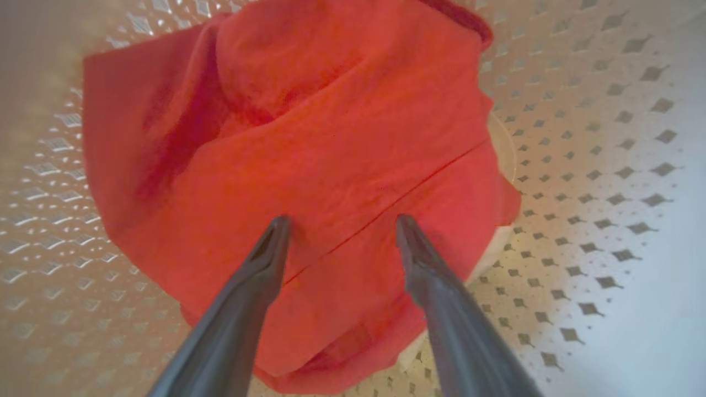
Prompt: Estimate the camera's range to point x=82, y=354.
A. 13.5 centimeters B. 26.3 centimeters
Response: A.

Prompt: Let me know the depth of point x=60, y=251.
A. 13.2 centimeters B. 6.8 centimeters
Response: A.

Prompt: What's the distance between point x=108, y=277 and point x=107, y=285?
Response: 0.5 centimeters.

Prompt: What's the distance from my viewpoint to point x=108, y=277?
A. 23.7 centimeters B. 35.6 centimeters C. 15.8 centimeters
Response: C.

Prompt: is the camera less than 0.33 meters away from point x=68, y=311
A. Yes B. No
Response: A.

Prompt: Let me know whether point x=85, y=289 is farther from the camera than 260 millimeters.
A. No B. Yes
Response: A.

